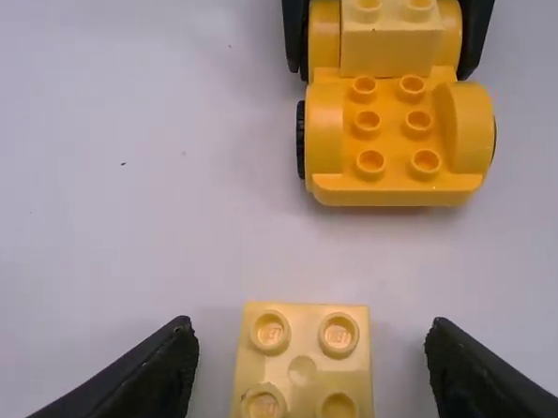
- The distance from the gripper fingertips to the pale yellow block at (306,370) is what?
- 1.2 centimeters
